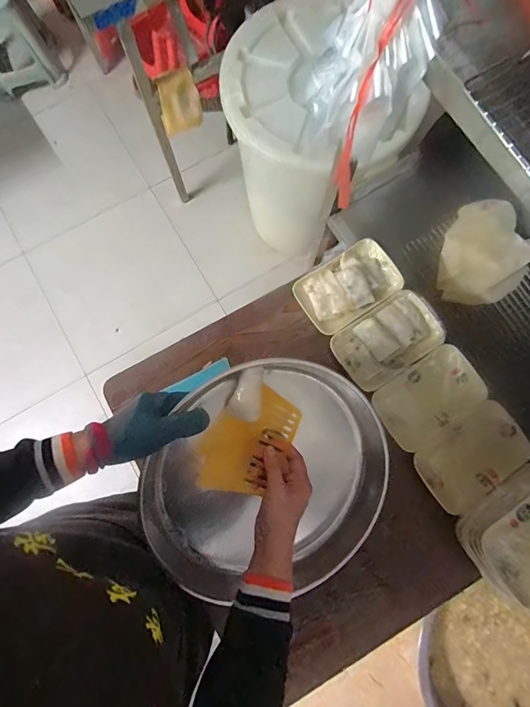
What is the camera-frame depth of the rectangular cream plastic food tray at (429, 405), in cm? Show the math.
Edges: (386, 428), (471, 364)
Real span across the view ≈ 18.8 cm
Apparent span = √((471 - 386)² + (428 - 364)²) = 106 px
Focal length ≈ 340 px
Depth = focal length · real span / apparent span = 340 · 18.8 / 106 = 60.3 cm
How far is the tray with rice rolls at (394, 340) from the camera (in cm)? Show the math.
Edges: (344, 370), (432, 309)
Real span across the view ≈ 19.1 cm
Apparent span = √((432 - 344)² + (370 - 309)²) = 107 px
Depth = focal length · real span / apparent span = 340 · 19.1 / 107 = 60.7 cm
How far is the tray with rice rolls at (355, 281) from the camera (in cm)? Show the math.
Edges: (306, 316), (391, 259)
Real span across the view ≈ 18.4 cm
Apparent span = √((391 - 306)² + (316 - 259)²) = 102 px
Depth = focal length · real span / apparent span = 340 · 18.4 / 102 = 61.3 cm
